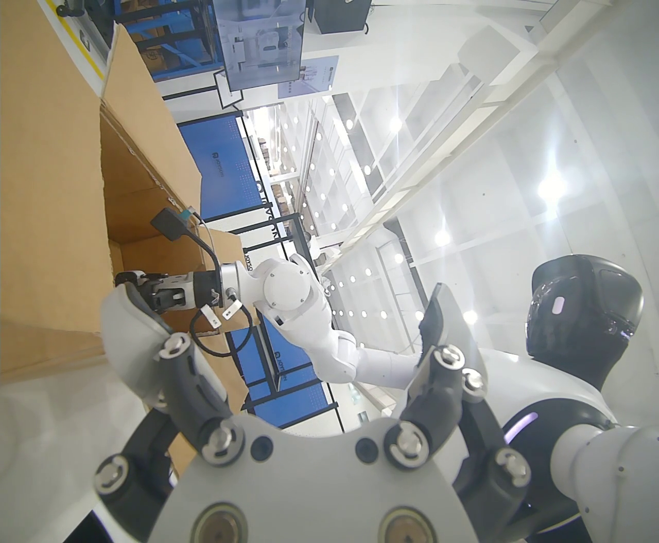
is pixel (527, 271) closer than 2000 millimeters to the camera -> no
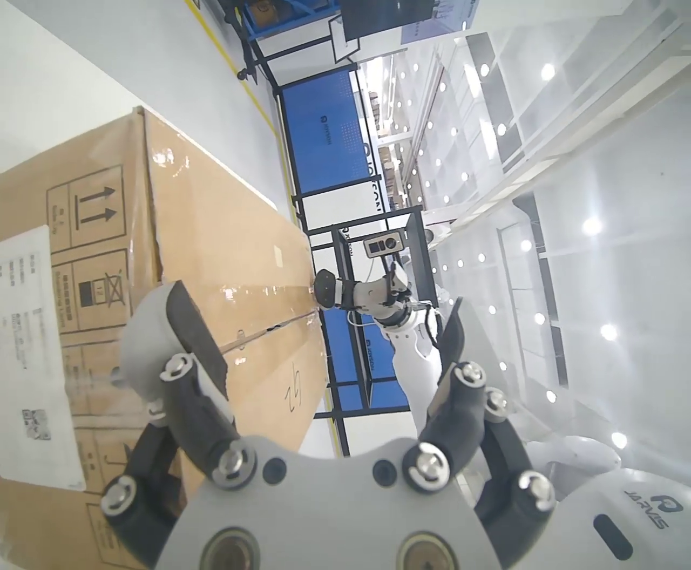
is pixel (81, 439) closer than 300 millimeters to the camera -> yes
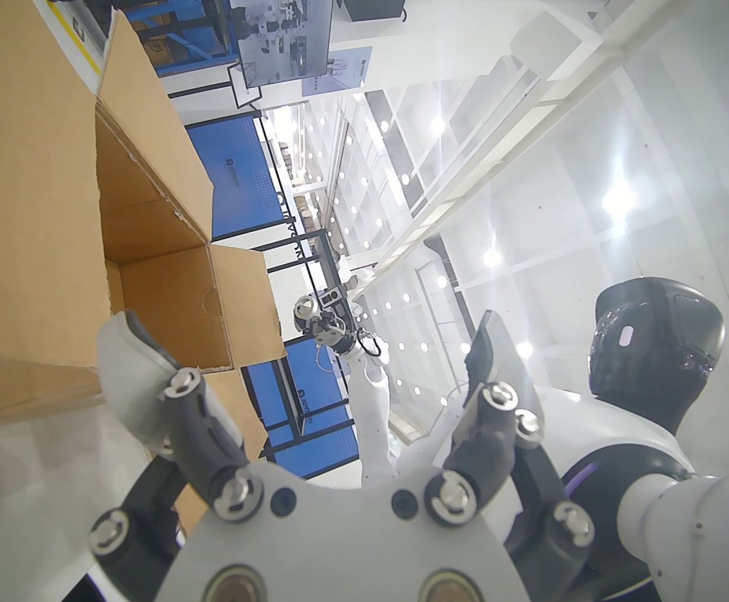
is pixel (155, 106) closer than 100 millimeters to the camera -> no
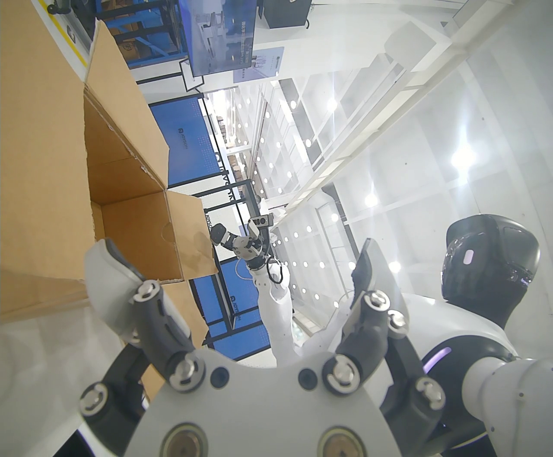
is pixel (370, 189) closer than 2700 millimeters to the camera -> no
